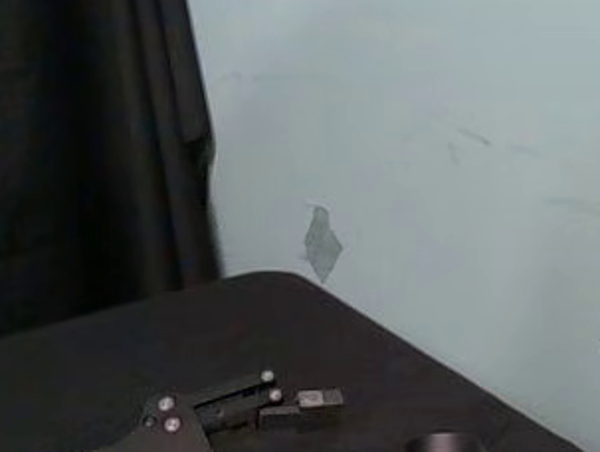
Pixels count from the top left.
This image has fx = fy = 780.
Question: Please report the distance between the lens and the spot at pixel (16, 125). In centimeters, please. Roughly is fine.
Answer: 100 centimeters.

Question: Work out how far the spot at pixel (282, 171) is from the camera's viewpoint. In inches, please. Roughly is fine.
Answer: 31 inches.

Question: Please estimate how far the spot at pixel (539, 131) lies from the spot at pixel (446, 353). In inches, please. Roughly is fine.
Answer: 8 inches.

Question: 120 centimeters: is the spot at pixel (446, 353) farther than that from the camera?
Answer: No.

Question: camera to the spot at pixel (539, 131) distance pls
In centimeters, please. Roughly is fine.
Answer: 48 centimeters.

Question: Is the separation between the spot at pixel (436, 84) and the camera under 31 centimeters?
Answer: No.

